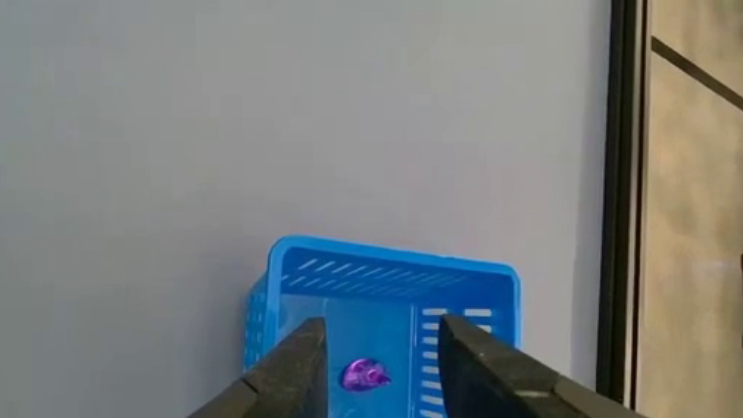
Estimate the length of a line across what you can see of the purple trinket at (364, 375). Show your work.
Actual size: about 2.1 cm
Edge pixels: (342, 375), (386, 375)
Size in pixels = 386 - 342 = 44 px
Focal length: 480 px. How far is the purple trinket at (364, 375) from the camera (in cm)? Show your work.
Distance from the camera = focal length * actual size / size in pixels = 480 * 2.1 / 44 = 22.9 cm
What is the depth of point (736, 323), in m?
2.03
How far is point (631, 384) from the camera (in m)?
0.30
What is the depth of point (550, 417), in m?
0.06
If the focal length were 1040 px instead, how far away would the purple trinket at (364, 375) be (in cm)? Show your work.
Distance from the camera = focal length * actual size / size in pixels = 1040 * 2.1 / 44 = 49.6 cm
